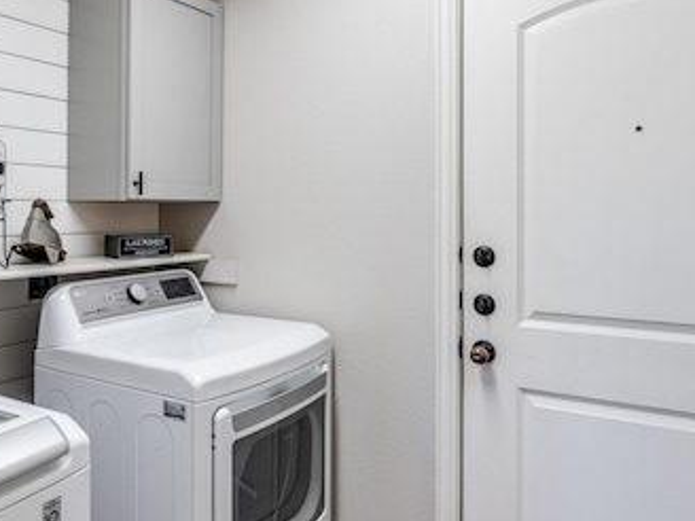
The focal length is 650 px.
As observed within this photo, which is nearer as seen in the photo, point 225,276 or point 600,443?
point 600,443

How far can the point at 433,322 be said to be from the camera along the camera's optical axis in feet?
6.93

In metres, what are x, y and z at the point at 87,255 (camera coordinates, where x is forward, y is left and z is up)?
(2.32, 0.96, 0.02)

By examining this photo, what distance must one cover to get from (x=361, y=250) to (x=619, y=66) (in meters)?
0.93

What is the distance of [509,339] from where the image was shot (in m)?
2.03

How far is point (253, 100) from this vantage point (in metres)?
2.41

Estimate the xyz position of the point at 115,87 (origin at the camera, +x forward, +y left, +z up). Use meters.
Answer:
(2.09, 0.78, 0.58)

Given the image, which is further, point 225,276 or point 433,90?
point 225,276

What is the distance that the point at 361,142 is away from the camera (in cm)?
220

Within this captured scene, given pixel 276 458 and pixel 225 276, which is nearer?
pixel 276 458

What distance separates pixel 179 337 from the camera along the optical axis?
198cm

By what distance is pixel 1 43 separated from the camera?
6.48 feet

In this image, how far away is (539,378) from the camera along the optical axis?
2.00 meters

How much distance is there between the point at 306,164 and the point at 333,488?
3.71ft

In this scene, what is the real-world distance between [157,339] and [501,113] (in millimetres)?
1232

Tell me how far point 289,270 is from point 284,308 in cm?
14

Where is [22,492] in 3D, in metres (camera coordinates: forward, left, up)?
(1.13, 0.59, -0.42)

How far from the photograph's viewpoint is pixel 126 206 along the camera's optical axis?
250 cm

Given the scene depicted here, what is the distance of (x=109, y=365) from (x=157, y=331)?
375 millimetres

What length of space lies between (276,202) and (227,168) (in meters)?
0.27

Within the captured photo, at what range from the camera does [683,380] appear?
6.03ft
